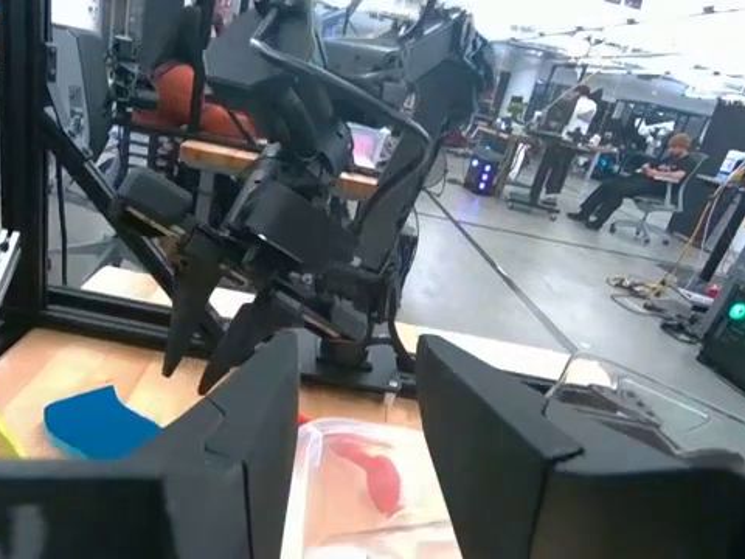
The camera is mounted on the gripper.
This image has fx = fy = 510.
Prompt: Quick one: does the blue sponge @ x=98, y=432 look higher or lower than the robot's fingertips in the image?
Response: lower

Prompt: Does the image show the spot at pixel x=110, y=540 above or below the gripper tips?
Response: below

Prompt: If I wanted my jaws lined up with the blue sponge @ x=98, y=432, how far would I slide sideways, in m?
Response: left 0.182 meters

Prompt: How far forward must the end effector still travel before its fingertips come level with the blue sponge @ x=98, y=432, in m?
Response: roughly 0.249 meters

